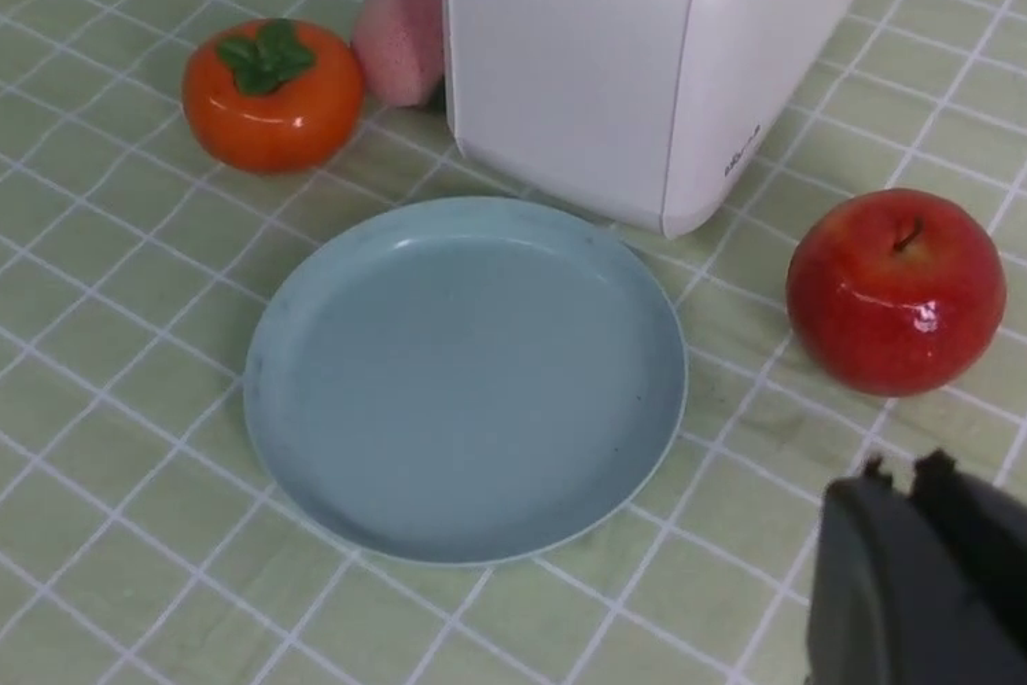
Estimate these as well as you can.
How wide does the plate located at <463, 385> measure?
roughly 0.188 metres

